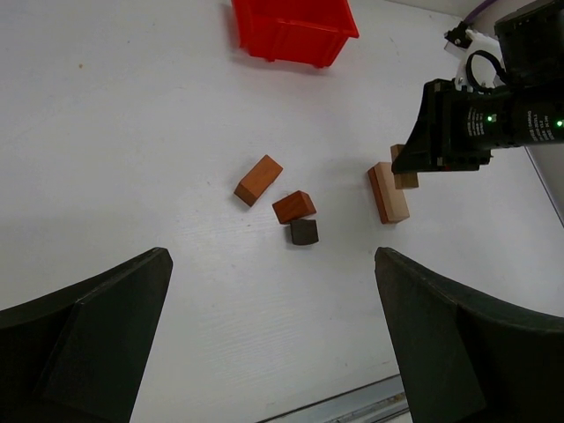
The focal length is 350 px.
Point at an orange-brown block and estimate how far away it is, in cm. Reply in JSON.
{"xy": [256, 182], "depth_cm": 42.3}
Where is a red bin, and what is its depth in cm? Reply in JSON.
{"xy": [304, 31], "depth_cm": 50.3}
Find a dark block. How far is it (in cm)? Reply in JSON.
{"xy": [304, 229], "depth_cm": 43.8}
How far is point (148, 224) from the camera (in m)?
0.39
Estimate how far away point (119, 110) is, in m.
0.42
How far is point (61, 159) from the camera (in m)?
0.38
